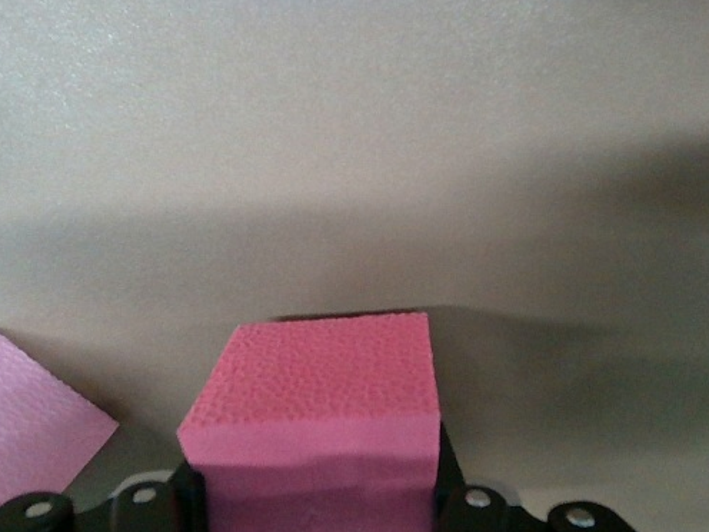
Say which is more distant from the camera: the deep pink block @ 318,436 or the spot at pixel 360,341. spot at pixel 360,341
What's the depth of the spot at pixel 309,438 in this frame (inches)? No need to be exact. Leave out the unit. 5
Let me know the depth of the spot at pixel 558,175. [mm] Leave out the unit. 165
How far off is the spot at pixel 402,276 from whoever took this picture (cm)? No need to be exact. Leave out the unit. 18
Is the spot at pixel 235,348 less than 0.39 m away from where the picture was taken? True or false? True
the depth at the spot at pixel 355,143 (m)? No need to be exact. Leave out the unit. 0.17
